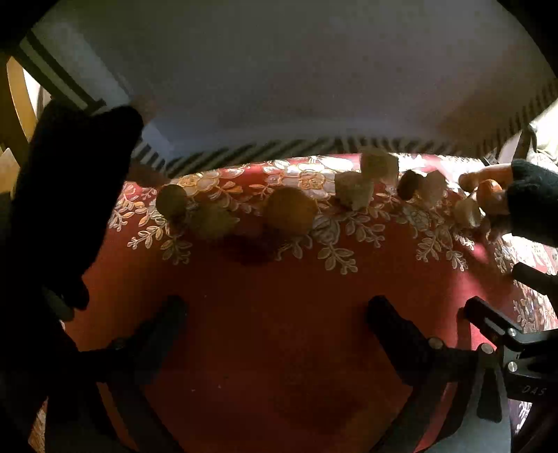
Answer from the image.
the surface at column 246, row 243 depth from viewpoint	14 centimetres.
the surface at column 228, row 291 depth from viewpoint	12 centimetres.
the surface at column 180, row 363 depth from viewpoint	9 centimetres.
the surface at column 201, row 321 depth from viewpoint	11 centimetres.
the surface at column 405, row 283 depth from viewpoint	12 centimetres.
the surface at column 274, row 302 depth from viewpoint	12 centimetres.
